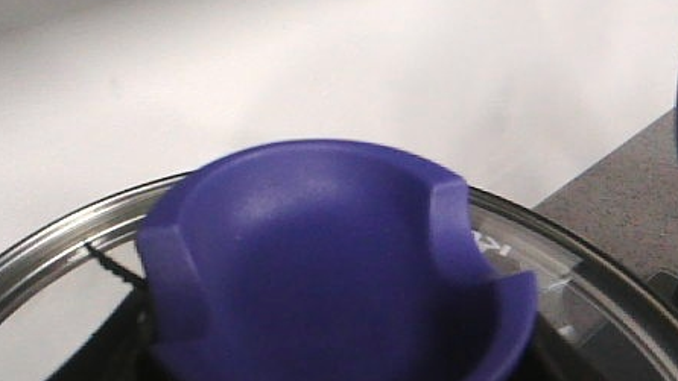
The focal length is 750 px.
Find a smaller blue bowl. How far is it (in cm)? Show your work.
Position in the image: (333, 308)
Edge pixels: (156, 316), (492, 267)
Size in the image = sqrt((492 - 156)**2 + (316 - 267)**2) = 340 px
Real size ~ 4.8 cm
Depth = focal length * real size / size in the image = 750 * 4.8 / 340 = 10.6 cm
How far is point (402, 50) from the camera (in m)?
0.411
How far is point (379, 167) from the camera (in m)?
0.126
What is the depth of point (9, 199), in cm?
28.3
